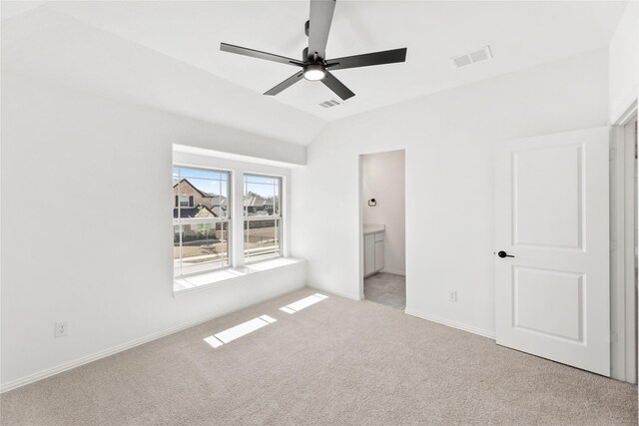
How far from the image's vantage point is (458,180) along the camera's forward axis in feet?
10.3

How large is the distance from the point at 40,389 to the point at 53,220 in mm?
1320

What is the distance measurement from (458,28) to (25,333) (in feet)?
13.6

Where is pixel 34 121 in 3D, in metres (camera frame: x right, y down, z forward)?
(-2.32, -0.75, 2.25)

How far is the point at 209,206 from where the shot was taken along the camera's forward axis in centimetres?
397

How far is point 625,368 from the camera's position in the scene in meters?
2.19

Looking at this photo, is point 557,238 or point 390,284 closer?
point 557,238

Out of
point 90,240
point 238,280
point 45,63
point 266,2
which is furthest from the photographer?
point 238,280

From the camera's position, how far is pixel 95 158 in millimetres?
2566

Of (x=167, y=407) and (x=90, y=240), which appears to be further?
(x=90, y=240)

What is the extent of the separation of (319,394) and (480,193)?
251 centimetres

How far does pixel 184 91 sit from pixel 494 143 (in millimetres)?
3271

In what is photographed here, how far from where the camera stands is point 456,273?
10.4ft

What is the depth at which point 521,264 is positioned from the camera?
103 inches

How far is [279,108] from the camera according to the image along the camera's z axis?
363 centimetres

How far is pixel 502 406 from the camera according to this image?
192 centimetres

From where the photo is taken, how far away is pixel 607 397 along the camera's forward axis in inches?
78.6

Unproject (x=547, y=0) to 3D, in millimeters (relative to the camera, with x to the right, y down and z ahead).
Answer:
(1494, -1393, 1808)

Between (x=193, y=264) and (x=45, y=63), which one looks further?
(x=193, y=264)

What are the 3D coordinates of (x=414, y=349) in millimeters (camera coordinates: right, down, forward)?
(928, 1331, 2686)

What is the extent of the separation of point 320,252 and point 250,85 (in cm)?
269

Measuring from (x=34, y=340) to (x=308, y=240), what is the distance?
11.0ft

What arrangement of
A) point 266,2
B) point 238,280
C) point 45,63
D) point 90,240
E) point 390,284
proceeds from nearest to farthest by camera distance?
point 266,2 < point 45,63 < point 90,240 < point 238,280 < point 390,284
